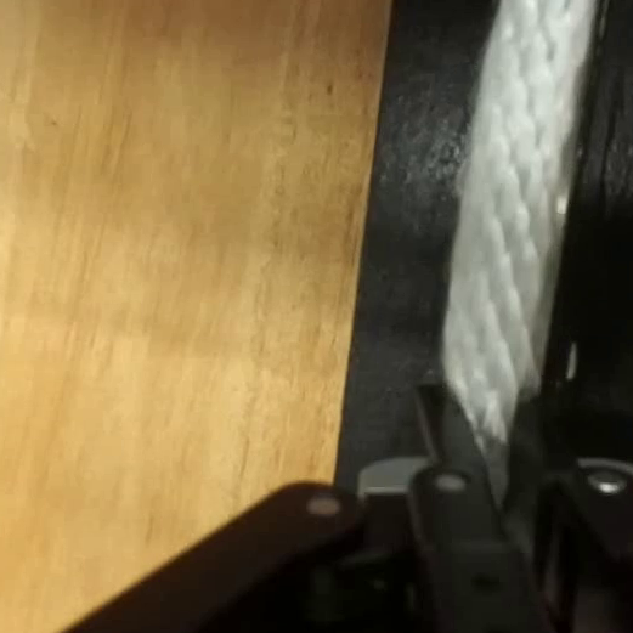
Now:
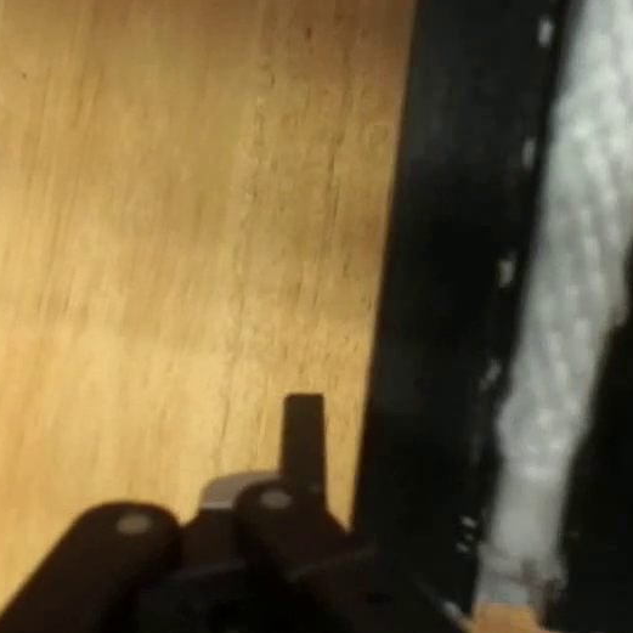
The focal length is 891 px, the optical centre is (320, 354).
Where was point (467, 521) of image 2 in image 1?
moved
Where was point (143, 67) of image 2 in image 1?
[170, 118]
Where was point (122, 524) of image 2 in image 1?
on the gripper
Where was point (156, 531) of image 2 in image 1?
on the gripper
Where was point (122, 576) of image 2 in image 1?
on the gripper
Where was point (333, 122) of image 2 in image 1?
[352, 175]
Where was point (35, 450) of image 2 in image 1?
[59, 483]
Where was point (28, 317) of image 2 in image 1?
[54, 355]
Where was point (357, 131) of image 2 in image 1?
hidden
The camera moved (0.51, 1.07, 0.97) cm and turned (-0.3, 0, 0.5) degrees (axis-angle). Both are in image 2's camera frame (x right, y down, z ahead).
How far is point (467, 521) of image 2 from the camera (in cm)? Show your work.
Same point in image 1: it moved, so can't triangulate
Depth by eye ≈ 16.9 cm
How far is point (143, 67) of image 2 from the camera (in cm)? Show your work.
Same point in image 1: (170, 118)
Lens distortion: small
Corrected for the turn = (170, 118) rotated by (0.3, 0, -0.5) degrees = (168, 114)
Disparity in y = 114 − 67 = 47 px
Pixels from centre = 114 − 354 = -240 px
Depth = (focal length × move down − pixels from centre × move ahead) ÷ disparity = (891 × 1.07 − (-240) × 0.97) ÷ 47 = (953.37 − (-232.8)) ÷ 47 = 1186.17 ÷ 47 = 25.2 cm
